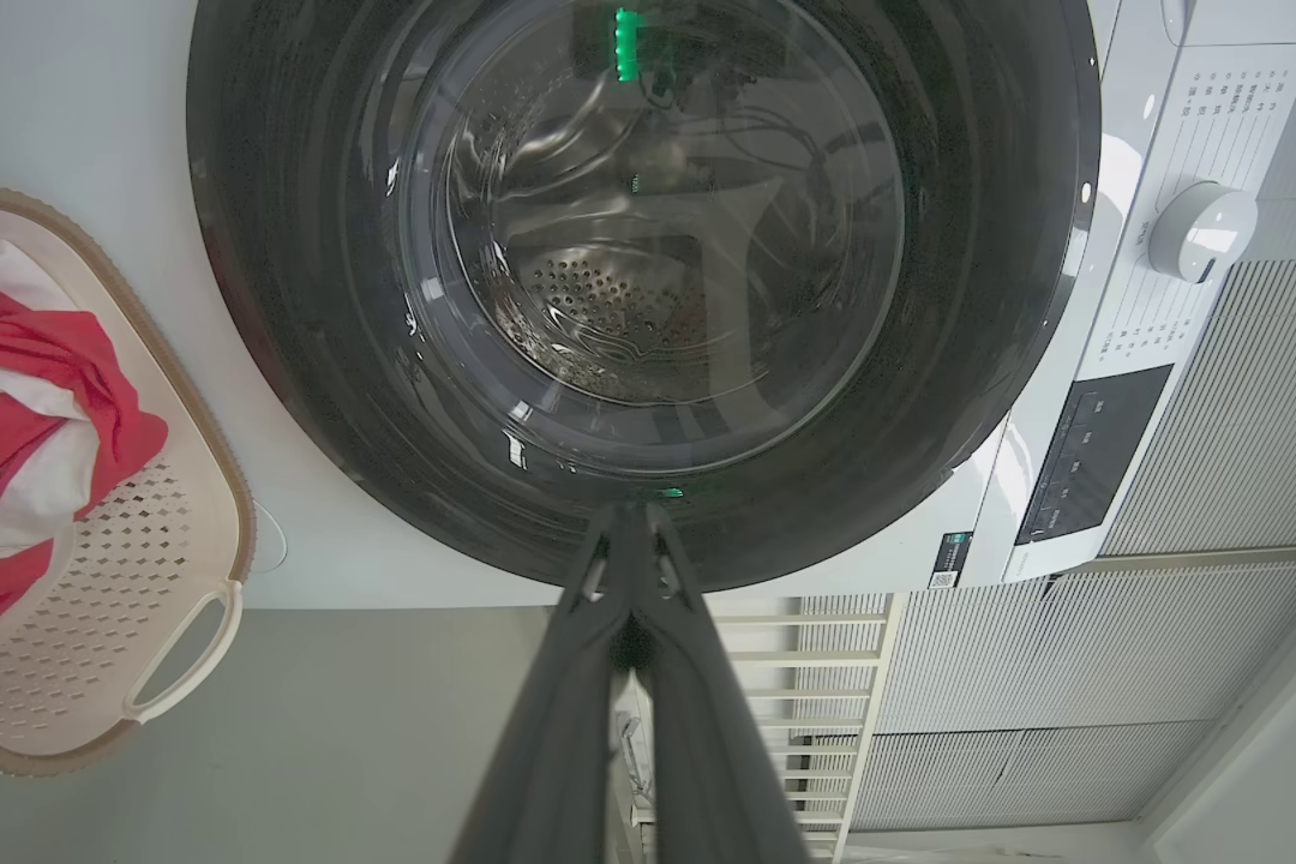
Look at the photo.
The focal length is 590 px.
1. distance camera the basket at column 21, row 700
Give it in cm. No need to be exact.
about 33 cm
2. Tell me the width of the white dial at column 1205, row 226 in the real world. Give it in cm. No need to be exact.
about 5 cm
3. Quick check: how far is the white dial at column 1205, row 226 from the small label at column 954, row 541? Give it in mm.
about 261 mm
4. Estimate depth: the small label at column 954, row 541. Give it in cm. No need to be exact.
about 46 cm
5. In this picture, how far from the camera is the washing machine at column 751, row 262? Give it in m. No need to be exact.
about 0.37 m
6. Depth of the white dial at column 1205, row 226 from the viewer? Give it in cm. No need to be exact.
about 32 cm
